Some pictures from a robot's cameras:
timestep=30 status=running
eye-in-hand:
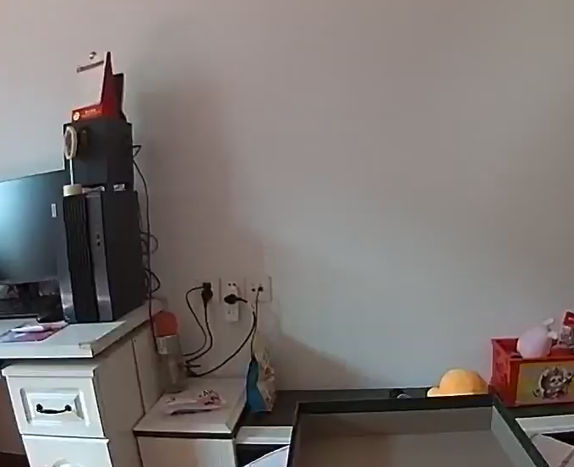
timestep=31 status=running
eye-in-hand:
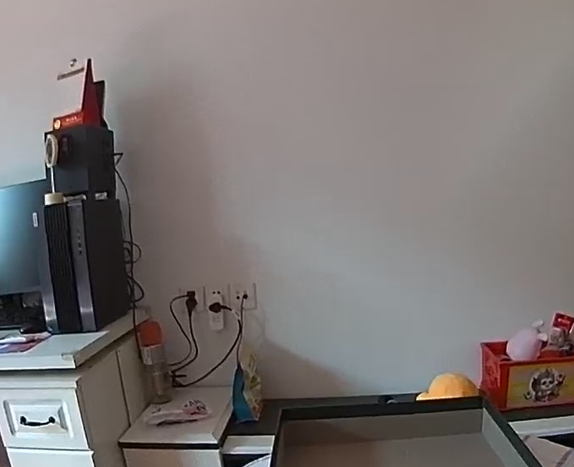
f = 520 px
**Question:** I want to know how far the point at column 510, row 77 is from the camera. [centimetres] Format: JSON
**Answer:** {"answer_cm": 159}

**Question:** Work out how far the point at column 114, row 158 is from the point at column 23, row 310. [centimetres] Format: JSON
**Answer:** {"answer_cm": 60}

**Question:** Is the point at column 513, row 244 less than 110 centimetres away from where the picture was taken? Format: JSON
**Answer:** {"answer": false}

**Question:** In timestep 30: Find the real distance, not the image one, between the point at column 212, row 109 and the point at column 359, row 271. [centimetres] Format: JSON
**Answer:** {"answer_cm": 73}

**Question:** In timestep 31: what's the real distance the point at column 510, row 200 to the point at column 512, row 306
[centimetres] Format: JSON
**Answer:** {"answer_cm": 35}

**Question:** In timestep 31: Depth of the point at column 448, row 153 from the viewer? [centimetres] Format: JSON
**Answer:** {"answer_cm": 161}

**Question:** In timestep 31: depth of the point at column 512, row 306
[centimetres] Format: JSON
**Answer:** {"answer_cm": 160}

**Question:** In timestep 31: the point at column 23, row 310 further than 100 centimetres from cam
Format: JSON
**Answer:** {"answer": true}

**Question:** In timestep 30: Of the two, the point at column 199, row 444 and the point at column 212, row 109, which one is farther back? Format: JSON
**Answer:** {"answer": "point at column 212, row 109"}

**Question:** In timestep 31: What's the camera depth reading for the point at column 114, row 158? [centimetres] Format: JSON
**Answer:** {"answer_cm": 170}

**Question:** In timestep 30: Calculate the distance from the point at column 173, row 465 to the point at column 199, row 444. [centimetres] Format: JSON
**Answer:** {"answer_cm": 12}

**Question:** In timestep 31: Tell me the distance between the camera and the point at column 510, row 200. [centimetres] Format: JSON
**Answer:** {"answer_cm": 160}

